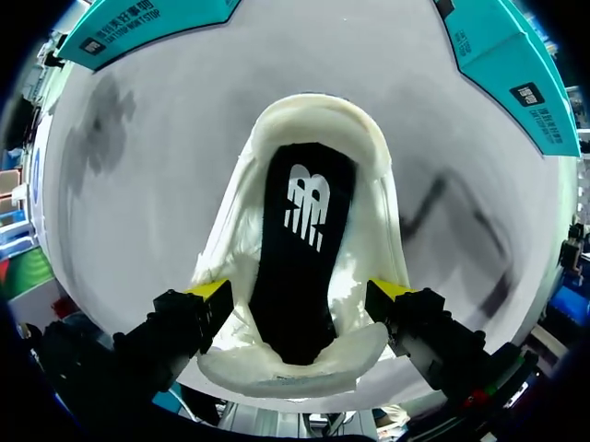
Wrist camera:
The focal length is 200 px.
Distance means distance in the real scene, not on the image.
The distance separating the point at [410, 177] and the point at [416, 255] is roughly 3 inches.
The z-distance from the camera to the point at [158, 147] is 7 inches.
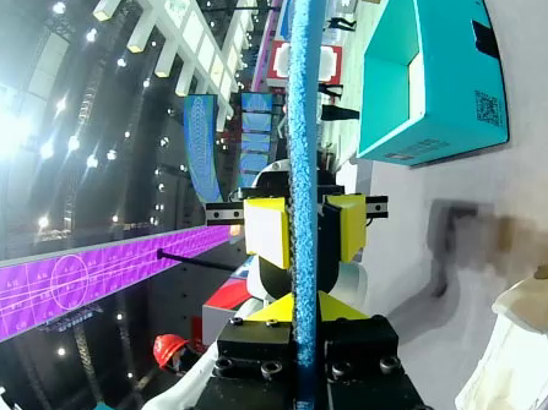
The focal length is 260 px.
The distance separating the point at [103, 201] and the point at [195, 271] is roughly 147 inches.
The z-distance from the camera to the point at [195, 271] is 318 inches.
